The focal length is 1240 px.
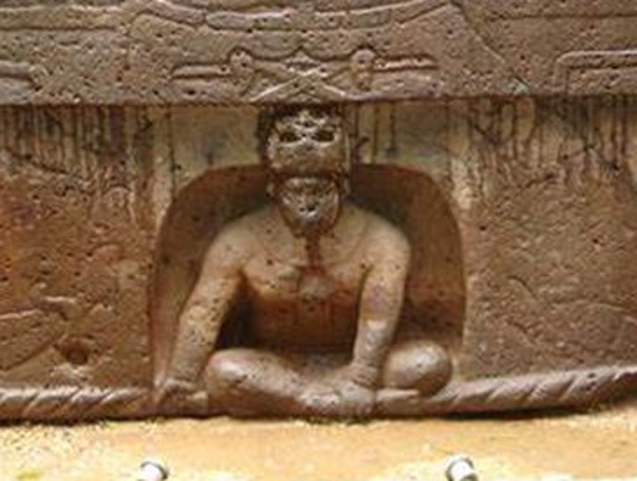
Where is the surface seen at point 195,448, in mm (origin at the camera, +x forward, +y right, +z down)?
(3517, -345, 583)

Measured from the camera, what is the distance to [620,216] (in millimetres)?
3566

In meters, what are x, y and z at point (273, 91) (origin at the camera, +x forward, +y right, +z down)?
(3.33, -0.12, -0.40)

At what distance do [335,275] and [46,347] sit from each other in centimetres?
86

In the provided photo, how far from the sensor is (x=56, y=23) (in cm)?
329

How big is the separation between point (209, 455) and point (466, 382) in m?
0.78

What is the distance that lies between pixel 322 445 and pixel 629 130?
4.10 feet

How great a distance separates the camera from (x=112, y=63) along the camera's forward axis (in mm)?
3312

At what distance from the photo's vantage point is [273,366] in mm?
3657

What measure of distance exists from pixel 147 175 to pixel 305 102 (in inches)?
20.0

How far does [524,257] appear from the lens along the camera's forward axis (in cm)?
358

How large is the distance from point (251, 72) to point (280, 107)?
0.15m

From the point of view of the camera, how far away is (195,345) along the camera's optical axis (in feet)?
11.9

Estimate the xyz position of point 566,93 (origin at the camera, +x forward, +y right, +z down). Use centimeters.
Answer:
(339, 68, -40)

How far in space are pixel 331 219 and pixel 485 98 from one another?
550 mm

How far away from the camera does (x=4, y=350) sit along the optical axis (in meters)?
3.62

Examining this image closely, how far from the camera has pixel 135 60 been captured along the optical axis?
3308 mm

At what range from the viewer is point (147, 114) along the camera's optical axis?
3.47 meters
